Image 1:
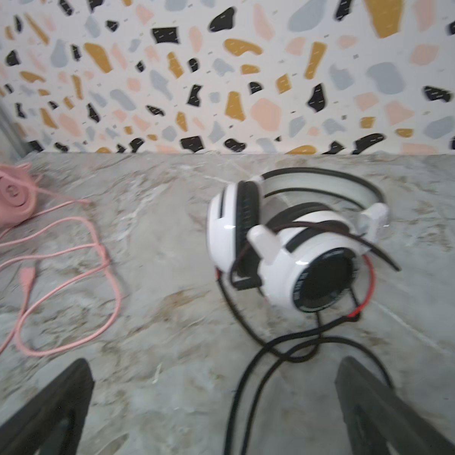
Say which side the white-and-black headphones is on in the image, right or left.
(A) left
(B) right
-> (B)
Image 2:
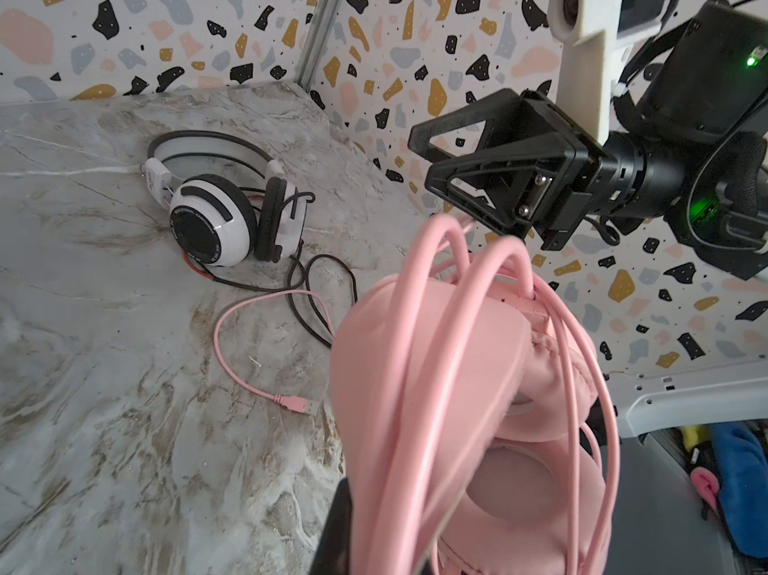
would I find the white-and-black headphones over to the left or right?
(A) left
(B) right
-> (A)
